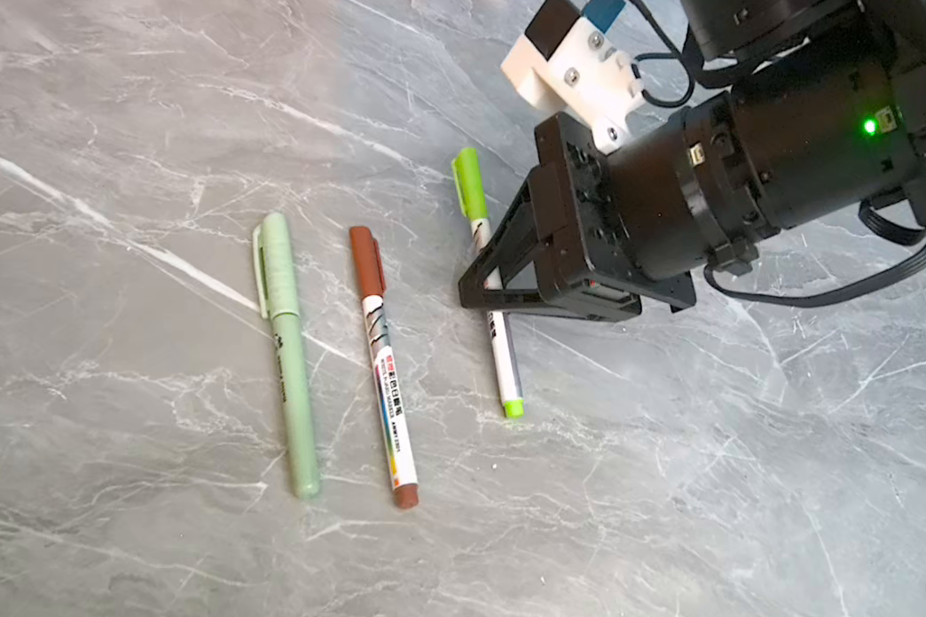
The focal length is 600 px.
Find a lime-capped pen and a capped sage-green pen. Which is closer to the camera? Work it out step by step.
Lime-capped pen: at (505, 358), depth ≈ 30.3 cm
Capped sage-green pen: at (289, 358), depth ≈ 26.6 cm
Compare the depths: 26.6 < 30.3
Answer: capped sage-green pen
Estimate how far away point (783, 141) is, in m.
0.205
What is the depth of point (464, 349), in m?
0.310
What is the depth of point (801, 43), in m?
0.203
